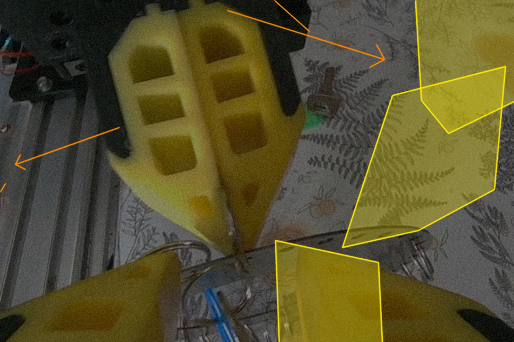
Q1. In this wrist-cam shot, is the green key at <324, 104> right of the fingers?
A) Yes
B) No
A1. A

